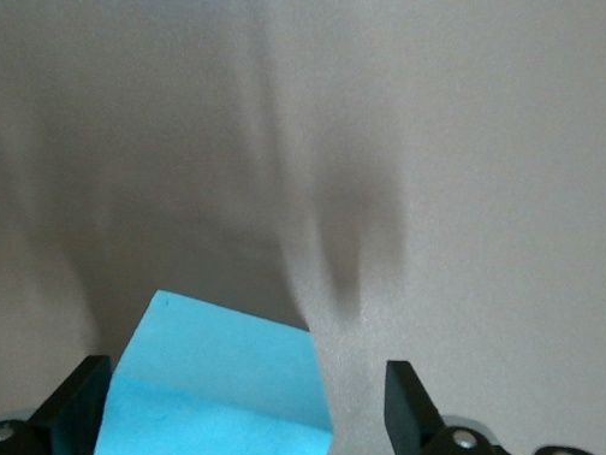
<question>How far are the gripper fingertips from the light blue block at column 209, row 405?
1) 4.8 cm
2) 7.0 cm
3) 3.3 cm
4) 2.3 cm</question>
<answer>1) 4.8 cm</answer>
